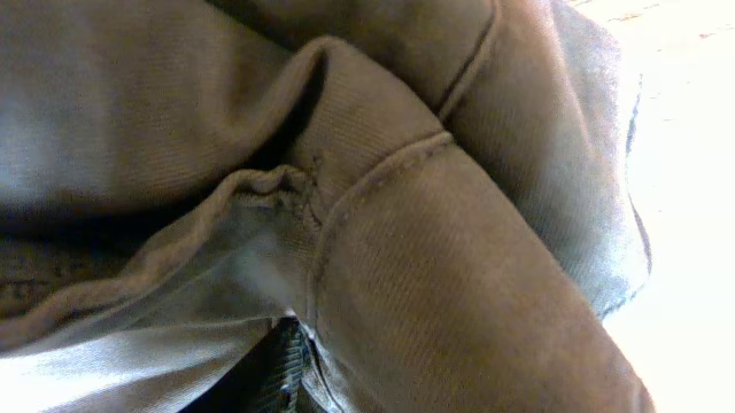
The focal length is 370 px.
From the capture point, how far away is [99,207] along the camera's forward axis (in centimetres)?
6.6

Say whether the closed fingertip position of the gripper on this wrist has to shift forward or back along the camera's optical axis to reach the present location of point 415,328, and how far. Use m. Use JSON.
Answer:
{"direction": "back", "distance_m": 0.036}

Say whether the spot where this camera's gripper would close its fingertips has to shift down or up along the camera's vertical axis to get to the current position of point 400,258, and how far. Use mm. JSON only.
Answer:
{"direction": "up", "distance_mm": 26}

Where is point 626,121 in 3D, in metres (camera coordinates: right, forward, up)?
(0.055, 0.079, 0.019)

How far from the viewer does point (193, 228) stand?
68 mm

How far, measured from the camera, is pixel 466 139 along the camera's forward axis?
0.069 m

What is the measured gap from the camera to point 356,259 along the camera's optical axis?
6.2 centimetres

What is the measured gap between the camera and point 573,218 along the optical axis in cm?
7.3

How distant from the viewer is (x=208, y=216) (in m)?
0.068

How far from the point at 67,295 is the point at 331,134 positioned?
0.182 ft

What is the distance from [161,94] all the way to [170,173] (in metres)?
0.014

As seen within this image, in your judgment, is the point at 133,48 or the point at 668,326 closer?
the point at 133,48

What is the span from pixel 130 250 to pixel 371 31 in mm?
62

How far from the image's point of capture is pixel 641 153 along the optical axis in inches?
3.50

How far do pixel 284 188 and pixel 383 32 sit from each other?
0.033m

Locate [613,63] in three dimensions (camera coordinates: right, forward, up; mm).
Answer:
(50, 76, 30)

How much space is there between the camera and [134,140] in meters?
0.065

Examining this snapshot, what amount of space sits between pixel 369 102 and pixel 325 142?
10 millimetres

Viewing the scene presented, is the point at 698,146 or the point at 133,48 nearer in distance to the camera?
the point at 133,48

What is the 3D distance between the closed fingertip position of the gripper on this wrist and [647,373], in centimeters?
10.0

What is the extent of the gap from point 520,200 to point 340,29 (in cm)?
4.7

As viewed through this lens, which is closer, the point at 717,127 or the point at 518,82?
the point at 518,82

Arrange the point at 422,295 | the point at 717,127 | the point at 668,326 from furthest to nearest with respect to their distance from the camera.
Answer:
the point at 668,326 > the point at 717,127 > the point at 422,295

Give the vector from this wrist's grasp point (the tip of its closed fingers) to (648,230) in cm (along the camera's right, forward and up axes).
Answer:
(7.5, 0.3, 2.8)

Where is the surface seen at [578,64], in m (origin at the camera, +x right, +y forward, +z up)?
(0.042, 0.075, 0.029)

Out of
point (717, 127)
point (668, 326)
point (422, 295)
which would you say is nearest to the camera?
point (422, 295)

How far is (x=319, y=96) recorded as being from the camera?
0.214ft
